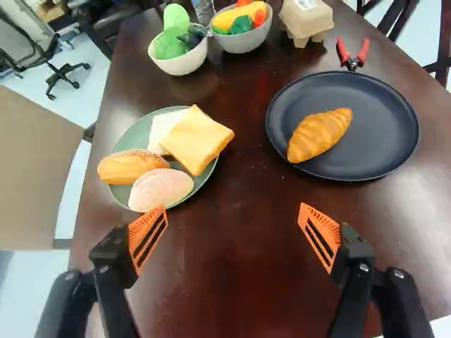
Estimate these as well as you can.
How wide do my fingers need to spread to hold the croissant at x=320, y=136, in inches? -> 2.7 in
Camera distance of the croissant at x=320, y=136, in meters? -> 0.267 m
